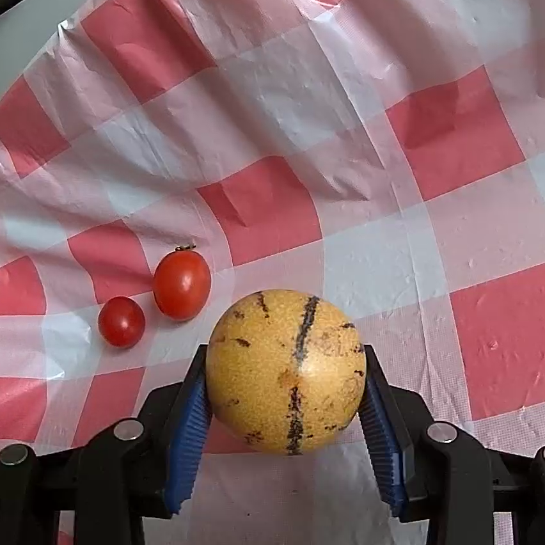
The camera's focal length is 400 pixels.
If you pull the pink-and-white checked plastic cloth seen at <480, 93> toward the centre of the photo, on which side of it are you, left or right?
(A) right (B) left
B
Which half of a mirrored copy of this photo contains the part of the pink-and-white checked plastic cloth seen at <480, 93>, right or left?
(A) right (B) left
B
